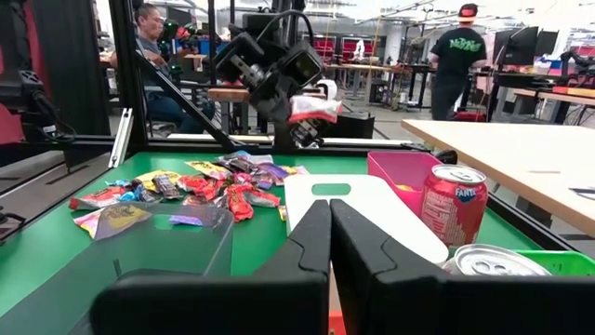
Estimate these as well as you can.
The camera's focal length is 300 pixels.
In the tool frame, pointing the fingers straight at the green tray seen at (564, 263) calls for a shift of 0.27 m to the right and 0.15 m down.
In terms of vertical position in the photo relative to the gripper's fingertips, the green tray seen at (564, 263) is further down.
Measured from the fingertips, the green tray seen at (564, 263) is 0.35 m away.
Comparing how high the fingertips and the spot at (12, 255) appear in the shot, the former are higher.
